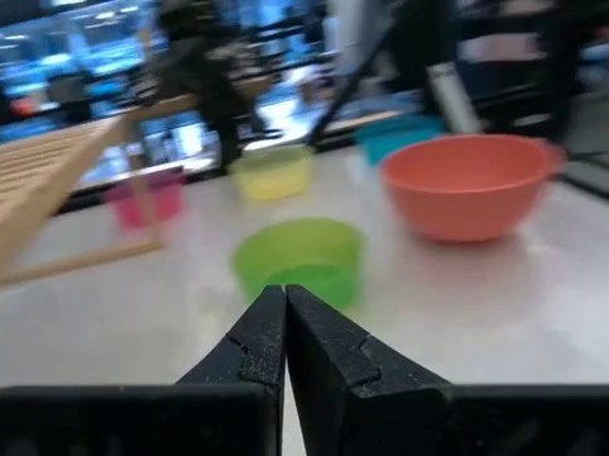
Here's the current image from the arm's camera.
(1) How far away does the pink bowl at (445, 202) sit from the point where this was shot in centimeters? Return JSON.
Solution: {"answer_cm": 37.3}
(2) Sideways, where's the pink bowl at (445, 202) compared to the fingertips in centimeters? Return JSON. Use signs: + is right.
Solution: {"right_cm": 17.2}
